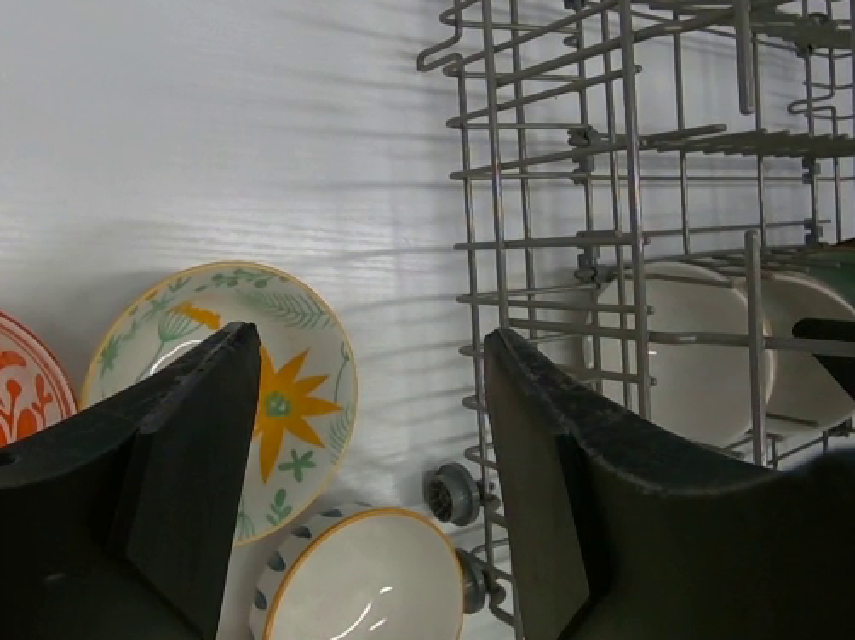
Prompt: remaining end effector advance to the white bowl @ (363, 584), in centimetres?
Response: 0.7

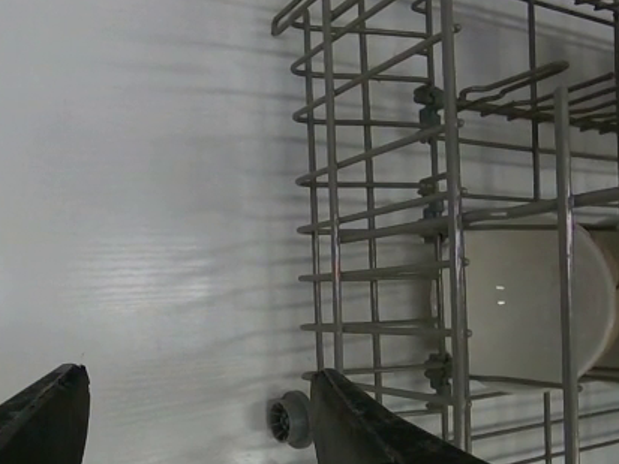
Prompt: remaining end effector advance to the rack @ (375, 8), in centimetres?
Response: 24.5

